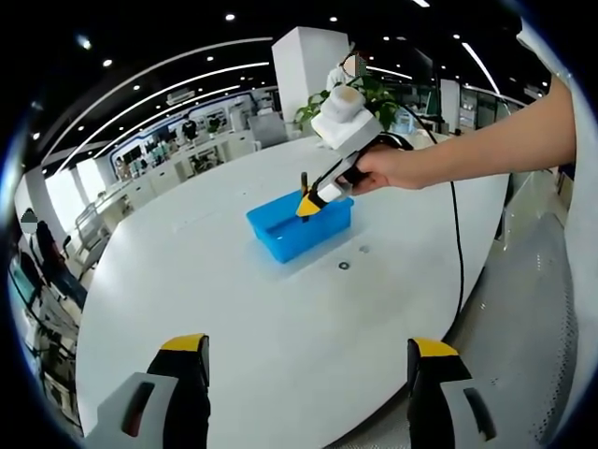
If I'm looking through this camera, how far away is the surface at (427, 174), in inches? 7.9 in.
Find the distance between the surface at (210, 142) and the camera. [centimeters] 217.9 cm.
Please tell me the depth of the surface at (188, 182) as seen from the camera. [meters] 0.828 m.
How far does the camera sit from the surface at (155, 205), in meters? 0.706 m.
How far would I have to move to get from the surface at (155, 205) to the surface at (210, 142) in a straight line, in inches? 77.7 in.
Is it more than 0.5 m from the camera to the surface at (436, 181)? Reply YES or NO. NO.
